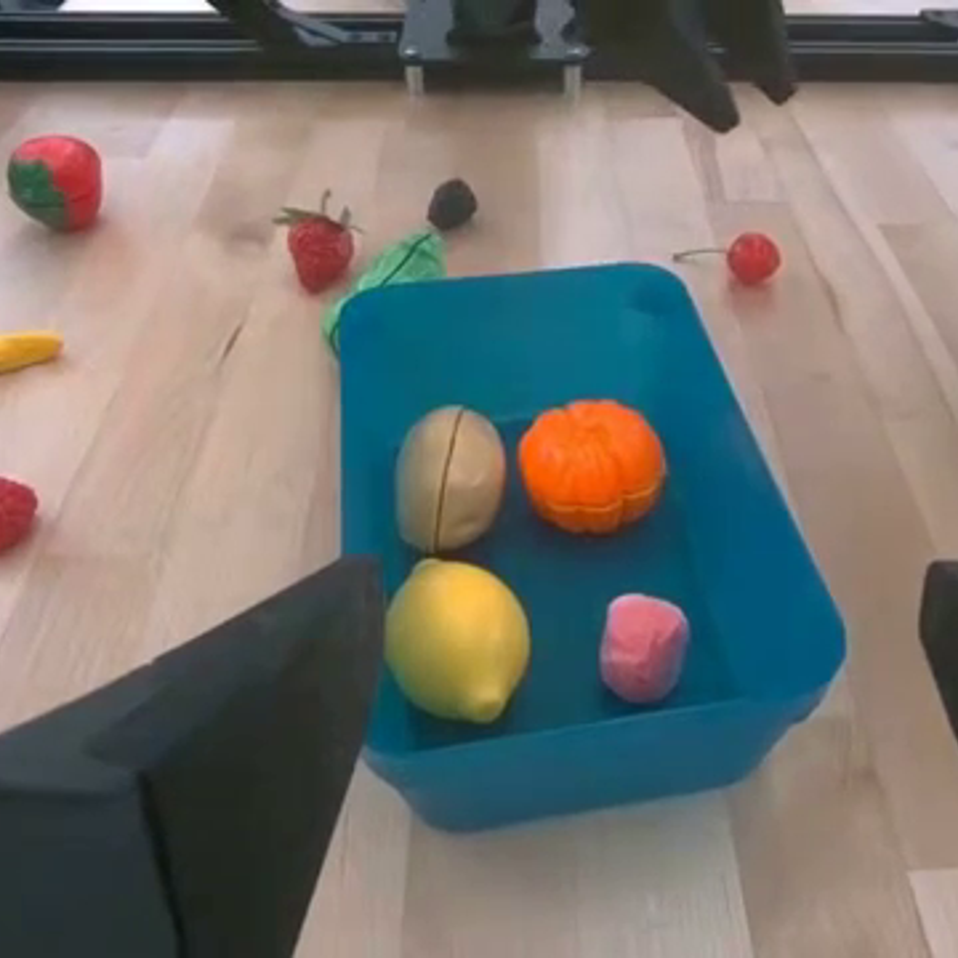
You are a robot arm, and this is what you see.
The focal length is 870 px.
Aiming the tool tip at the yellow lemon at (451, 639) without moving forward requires 4.5 cm left and 7.5 cm down.
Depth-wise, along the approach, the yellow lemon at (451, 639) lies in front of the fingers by 12.0 cm.
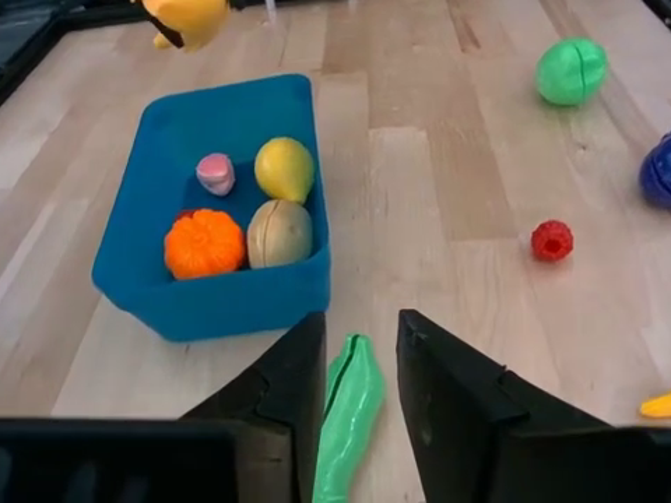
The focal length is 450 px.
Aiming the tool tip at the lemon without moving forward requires 2.9 cm left and 0.7 cm up.
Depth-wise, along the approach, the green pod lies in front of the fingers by 7.5 cm.
